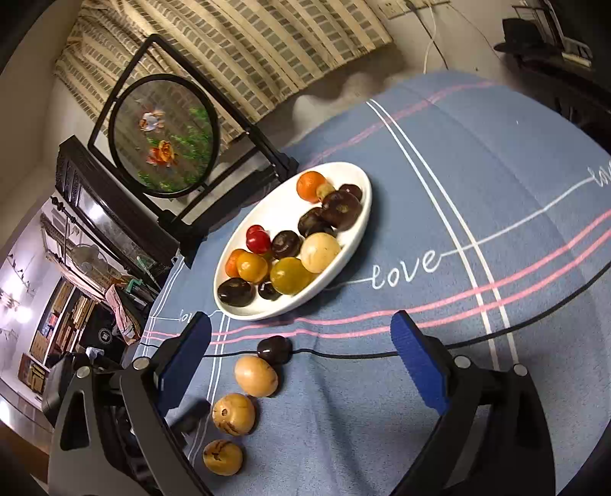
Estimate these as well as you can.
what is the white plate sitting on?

the blue tablecloth

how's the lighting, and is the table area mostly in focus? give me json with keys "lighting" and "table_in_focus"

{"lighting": "bright indoor light", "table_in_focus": true}

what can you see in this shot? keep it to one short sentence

a plate of small fruit-like items, a few more loose ones, a blue tablecloth, a round fish picture in a black stand, a patterned curtain and gripper fingers.

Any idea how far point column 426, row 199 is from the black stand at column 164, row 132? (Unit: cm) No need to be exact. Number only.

50

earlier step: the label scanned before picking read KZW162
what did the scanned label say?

KZW162

